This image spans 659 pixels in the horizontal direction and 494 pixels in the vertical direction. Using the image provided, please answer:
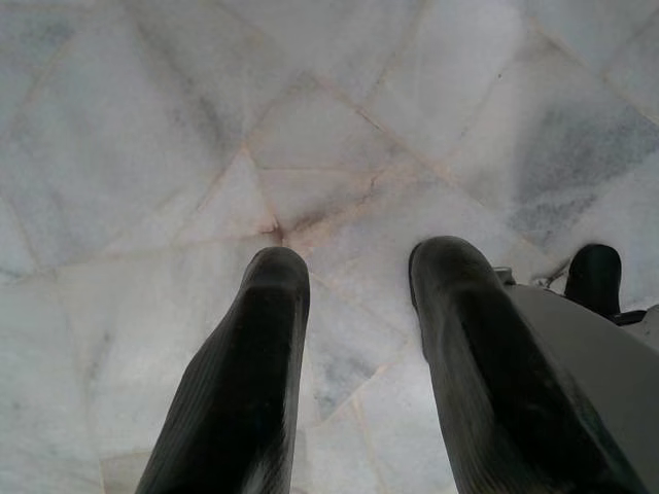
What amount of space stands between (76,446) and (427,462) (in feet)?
1.923

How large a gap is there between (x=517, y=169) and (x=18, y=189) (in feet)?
2.541

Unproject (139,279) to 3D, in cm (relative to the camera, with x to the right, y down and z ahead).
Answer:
(-30.7, 4.8, 66.3)

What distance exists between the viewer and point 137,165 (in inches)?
25.34

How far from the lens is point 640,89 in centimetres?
60.6

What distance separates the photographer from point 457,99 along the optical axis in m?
0.614

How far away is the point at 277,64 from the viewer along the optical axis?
620mm

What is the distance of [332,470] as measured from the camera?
2.207ft

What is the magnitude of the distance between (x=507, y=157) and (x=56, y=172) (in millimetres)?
694

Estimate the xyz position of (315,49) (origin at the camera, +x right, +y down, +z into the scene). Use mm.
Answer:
(-25, -295, 616)

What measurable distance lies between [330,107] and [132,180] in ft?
1.067

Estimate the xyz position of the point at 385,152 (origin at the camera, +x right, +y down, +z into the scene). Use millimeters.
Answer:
(79, -143, 623)

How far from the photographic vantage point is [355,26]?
2.008 ft

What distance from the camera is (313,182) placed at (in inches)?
24.86

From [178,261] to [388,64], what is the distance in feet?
1.439

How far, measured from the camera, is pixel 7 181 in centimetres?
65.9

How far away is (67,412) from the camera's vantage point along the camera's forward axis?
0.700 m

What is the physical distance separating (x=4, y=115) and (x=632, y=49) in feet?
3.118
